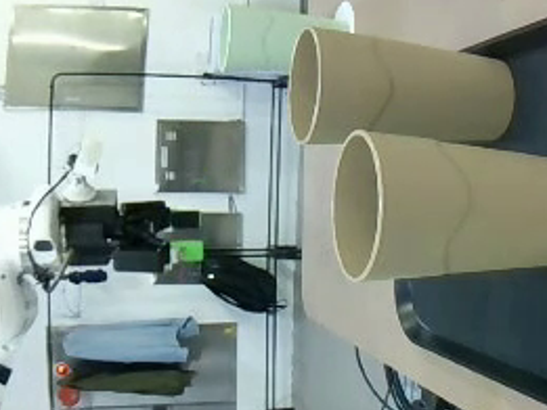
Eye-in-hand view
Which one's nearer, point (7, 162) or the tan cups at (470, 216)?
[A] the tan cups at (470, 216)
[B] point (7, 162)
A
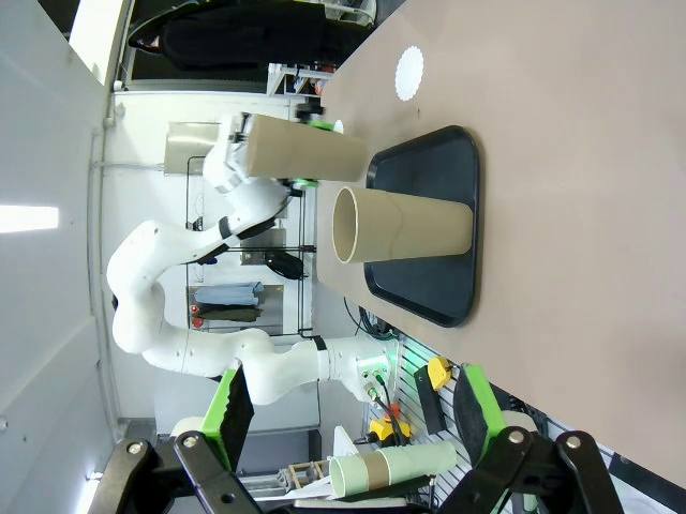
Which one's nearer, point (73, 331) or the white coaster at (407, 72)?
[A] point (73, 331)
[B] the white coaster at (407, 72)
B
